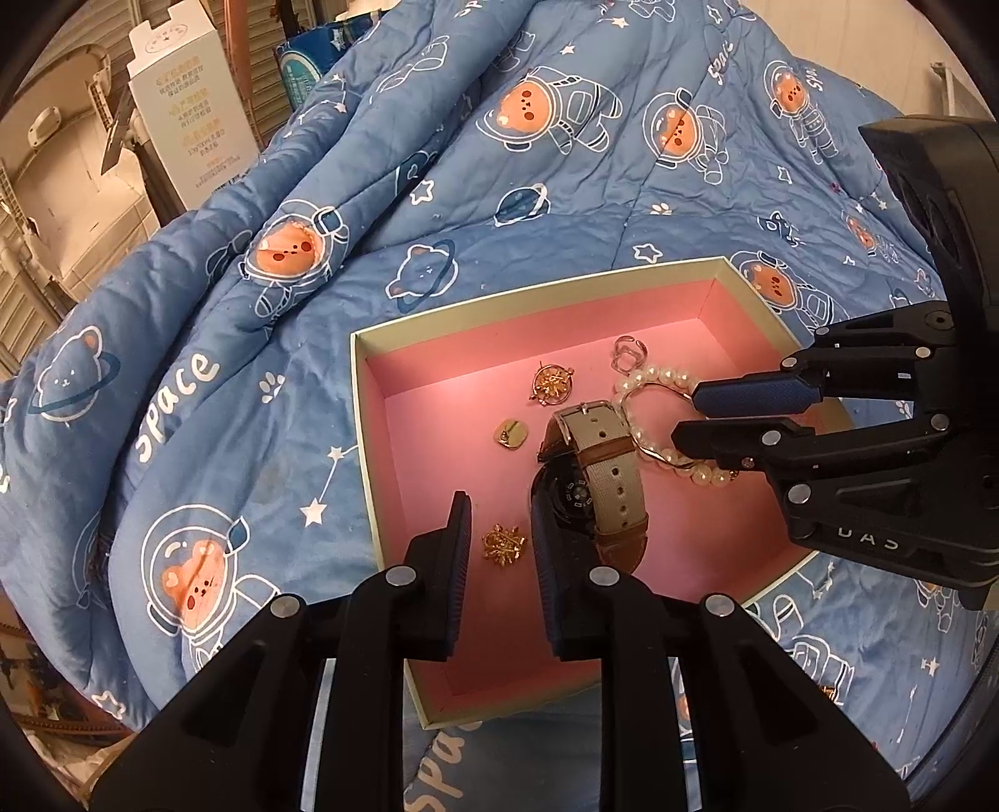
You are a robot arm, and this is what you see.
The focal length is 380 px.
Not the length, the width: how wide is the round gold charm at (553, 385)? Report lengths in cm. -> 2.0 cm
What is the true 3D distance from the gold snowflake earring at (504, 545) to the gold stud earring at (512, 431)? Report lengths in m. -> 0.053 m
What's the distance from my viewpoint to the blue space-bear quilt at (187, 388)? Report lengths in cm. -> 15.9 cm
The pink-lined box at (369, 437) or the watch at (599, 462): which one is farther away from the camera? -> the pink-lined box
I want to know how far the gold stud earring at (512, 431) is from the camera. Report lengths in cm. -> 17.6 cm
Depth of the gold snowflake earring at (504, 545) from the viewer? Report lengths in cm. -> 14.7 cm
